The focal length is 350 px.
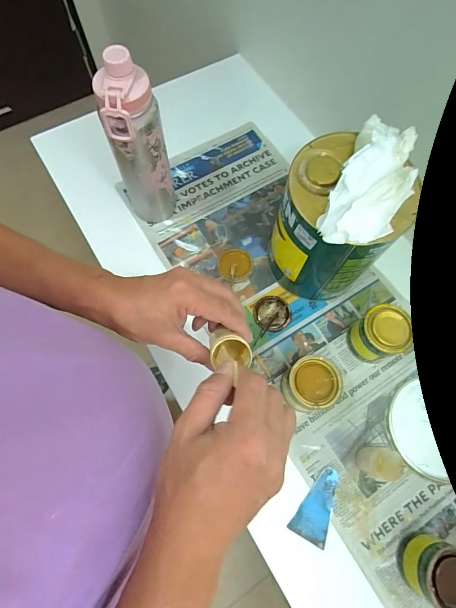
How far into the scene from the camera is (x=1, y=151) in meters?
1.658

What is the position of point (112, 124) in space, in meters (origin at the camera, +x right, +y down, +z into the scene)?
(-0.143, -0.223, 0.430)

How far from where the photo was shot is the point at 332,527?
470 mm

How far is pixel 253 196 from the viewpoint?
2.117 ft

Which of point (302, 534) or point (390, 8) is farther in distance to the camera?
point (390, 8)

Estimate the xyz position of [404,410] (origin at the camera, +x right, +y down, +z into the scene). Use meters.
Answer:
(0.265, 0.160, 0.517)

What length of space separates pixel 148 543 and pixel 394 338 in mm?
397

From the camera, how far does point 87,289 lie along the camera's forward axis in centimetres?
33.4

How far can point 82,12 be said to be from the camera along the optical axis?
171.6cm

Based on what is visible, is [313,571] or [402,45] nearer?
[313,571]

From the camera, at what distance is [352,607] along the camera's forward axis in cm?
43.4

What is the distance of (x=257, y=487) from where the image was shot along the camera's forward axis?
236mm

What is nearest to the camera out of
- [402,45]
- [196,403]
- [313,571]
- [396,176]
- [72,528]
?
[72,528]

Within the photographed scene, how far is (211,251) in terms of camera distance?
61.2cm

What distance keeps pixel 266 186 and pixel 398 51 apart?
0.329 m

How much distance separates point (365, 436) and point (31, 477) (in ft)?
1.496

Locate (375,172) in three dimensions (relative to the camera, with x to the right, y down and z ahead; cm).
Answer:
(14.9, -13.3, 35.1)

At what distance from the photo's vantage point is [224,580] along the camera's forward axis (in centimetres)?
110.9

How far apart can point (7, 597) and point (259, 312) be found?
45.6 cm

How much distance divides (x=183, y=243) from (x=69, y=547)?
479 mm

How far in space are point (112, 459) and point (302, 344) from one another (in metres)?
0.376

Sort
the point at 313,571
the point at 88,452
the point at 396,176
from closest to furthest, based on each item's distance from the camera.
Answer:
the point at 88,452 < the point at 396,176 < the point at 313,571

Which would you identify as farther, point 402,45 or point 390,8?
point 402,45
